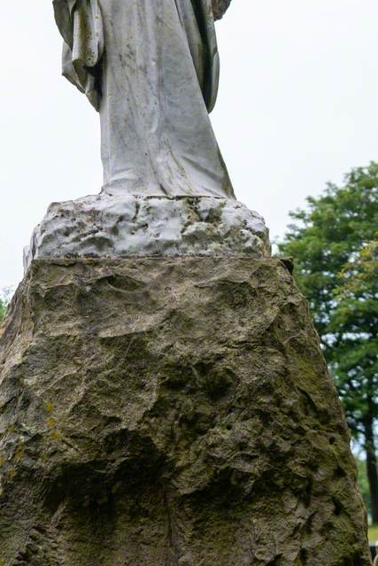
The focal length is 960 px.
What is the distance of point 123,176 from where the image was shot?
4.53 metres

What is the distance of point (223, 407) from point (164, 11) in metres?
2.15

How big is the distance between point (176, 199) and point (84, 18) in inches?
47.8

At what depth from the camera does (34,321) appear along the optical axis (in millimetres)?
3909

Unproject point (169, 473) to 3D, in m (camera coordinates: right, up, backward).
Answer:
(-0.08, -0.74, -3.76)

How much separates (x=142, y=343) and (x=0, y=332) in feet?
2.97

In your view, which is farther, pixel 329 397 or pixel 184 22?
pixel 184 22

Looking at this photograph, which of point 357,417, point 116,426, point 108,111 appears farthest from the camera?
point 357,417

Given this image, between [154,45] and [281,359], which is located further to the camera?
[154,45]

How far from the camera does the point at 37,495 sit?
368 centimetres

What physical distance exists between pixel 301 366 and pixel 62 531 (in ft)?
3.84

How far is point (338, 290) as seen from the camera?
1600cm

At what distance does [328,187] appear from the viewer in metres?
34.7

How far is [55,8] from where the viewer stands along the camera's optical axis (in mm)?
4877

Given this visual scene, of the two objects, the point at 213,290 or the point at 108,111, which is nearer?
the point at 213,290

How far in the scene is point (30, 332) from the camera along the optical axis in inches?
154

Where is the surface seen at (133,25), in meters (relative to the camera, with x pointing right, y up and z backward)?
(-0.28, 1.30, -4.78)

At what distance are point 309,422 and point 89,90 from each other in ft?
6.82

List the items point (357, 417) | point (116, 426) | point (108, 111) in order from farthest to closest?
point (357, 417) → point (108, 111) → point (116, 426)

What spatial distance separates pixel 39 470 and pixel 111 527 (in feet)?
1.22

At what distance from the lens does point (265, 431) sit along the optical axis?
3.82 m

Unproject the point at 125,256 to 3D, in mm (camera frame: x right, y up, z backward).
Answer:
(-275, 115, -4107)

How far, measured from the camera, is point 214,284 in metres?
4.00
